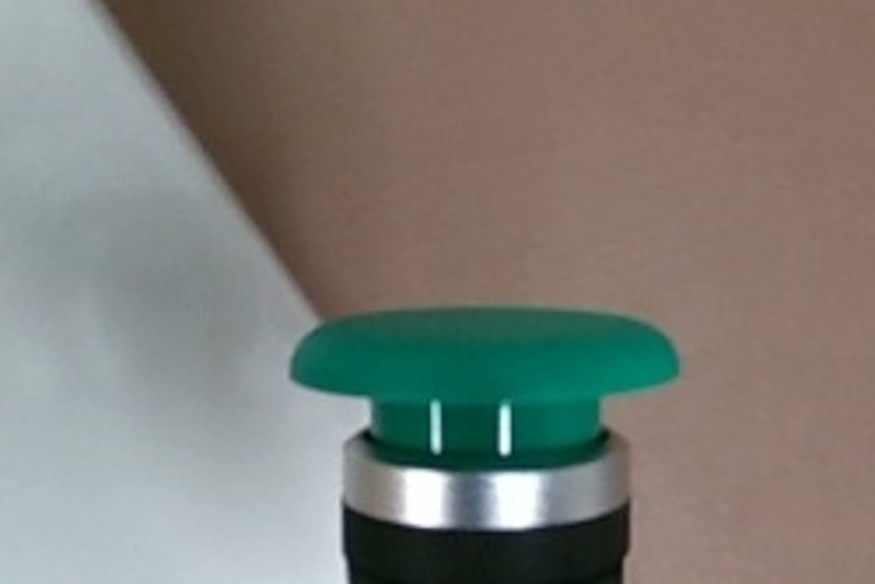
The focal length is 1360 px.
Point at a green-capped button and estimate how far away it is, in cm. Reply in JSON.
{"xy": [467, 386], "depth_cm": 12.5}
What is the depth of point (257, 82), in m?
0.351
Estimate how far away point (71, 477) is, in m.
0.285
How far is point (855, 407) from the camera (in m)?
0.378
